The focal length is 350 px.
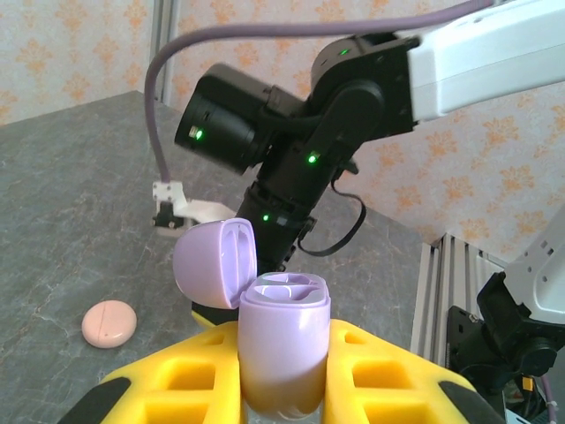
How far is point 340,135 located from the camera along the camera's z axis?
232 mm

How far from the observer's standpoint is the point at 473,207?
0.667 m

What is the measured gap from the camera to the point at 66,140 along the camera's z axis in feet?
1.885

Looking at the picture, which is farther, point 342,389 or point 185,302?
point 185,302

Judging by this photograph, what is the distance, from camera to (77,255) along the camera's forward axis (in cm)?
41.0

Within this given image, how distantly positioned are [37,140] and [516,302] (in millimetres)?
694

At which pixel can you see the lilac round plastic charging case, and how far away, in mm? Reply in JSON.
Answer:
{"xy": [281, 345], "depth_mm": 67}

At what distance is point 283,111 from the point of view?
0.817 feet

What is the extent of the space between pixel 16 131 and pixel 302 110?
1.731 ft

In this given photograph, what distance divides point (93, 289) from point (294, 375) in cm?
38.1

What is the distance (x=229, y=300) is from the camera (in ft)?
0.253

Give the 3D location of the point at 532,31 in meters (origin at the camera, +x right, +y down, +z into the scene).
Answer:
(0.150, -0.107, 0.203)

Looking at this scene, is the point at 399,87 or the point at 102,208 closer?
the point at 399,87

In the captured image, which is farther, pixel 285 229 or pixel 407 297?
pixel 407 297

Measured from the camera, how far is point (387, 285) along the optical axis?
1.758ft

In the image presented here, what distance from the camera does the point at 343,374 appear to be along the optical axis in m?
0.064

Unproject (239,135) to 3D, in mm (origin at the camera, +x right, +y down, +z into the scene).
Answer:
(-28, -56, 254)

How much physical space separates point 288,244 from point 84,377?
0.733 ft
